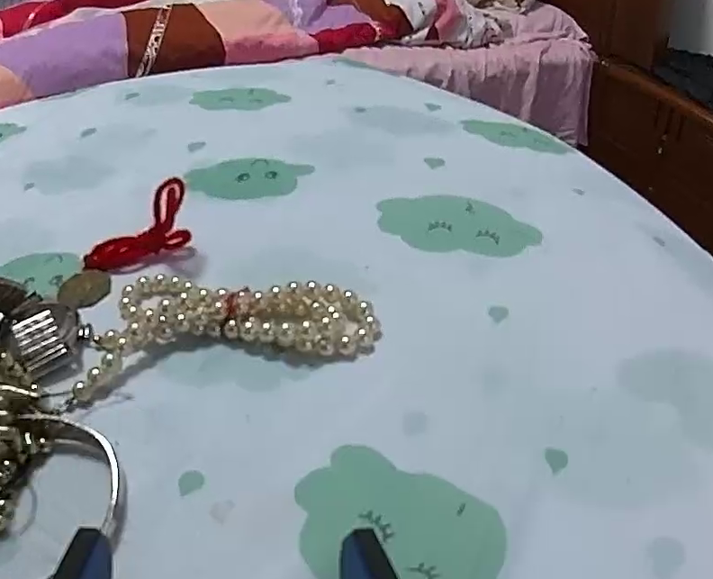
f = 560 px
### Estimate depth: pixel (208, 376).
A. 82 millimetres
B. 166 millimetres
B

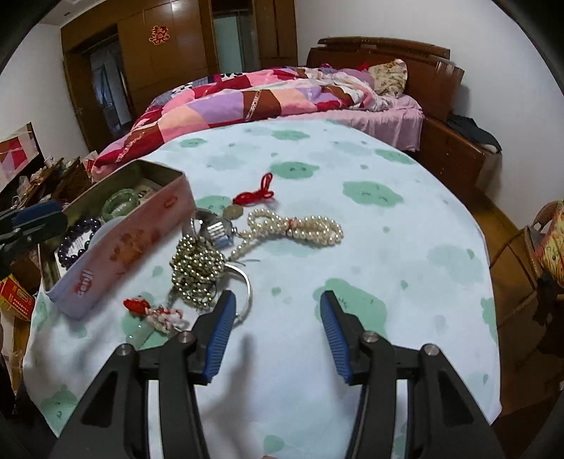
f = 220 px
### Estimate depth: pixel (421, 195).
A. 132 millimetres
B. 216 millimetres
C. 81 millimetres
B

